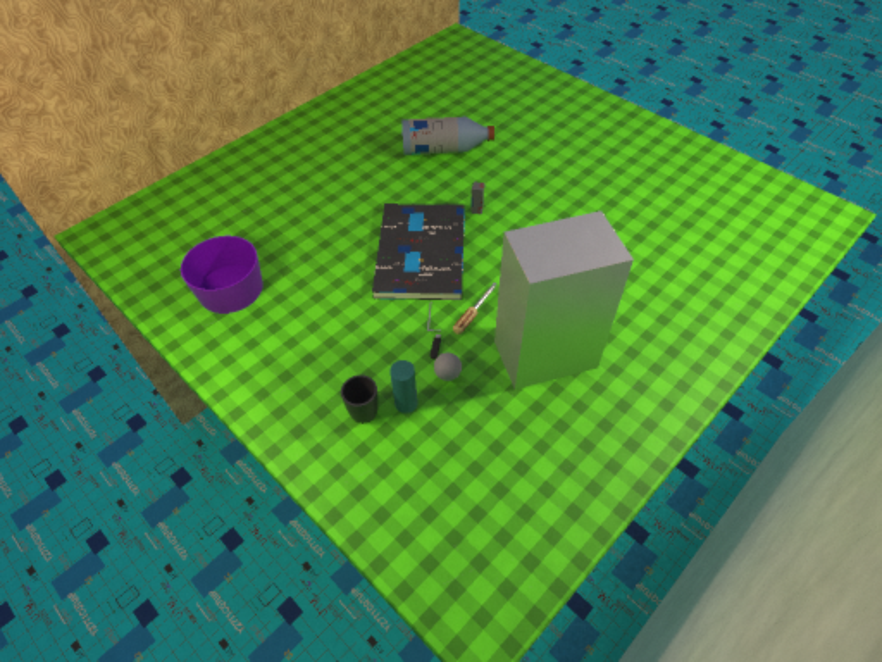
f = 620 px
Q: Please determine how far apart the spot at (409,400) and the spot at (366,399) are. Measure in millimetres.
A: 75mm.
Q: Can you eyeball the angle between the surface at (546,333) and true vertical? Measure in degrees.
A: 0°.
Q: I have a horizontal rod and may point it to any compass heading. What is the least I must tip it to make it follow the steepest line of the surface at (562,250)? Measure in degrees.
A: 0°.
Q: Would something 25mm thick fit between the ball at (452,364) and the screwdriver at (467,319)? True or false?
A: True.
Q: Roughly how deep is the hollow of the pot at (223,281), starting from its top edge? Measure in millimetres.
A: 63mm.
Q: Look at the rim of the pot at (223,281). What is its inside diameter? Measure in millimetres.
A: 120mm.
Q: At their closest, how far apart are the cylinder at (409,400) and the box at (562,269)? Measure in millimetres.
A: 147mm.
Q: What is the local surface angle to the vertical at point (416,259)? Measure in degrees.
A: 90°.
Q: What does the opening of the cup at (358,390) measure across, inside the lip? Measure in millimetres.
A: 45mm.
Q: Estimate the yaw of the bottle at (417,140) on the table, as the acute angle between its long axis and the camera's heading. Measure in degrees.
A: 88°.
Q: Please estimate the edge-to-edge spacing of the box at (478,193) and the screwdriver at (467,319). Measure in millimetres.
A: 183mm.
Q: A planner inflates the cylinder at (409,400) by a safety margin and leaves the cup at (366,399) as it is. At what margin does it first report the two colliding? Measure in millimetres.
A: 21mm.
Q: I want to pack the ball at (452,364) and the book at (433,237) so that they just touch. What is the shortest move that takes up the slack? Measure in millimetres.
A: 130mm.
